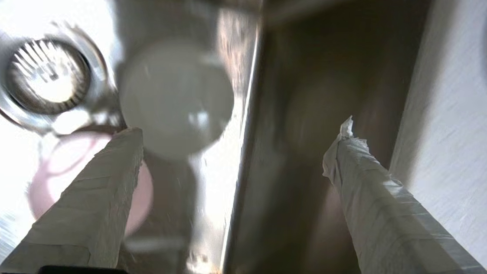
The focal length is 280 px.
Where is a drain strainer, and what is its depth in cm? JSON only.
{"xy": [48, 70], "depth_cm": 29.9}
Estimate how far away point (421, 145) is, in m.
0.190
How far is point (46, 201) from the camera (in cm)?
31.8
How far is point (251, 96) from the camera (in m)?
0.366
